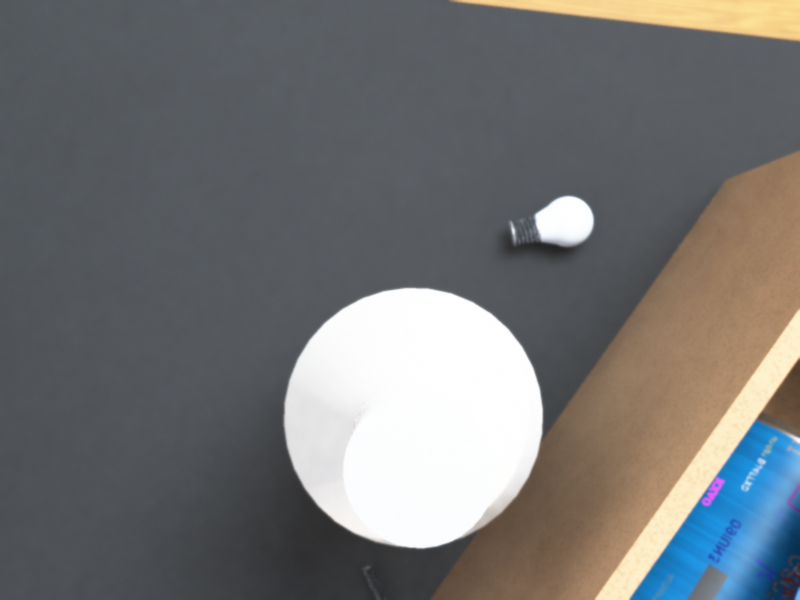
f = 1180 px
<question>what depth is the bulb at pixel x=555, y=224 at</question>
<answer>Approximately 51.5 cm.</answer>
<question>Need depth of the bottle at pixel x=415, y=435 from the camera.</question>
<answer>Close to 23.3 cm.</answer>
<question>Is the point at x=342, y=92 in excess of 130 cm from the lens? Answer yes or no.</question>
<answer>no</answer>
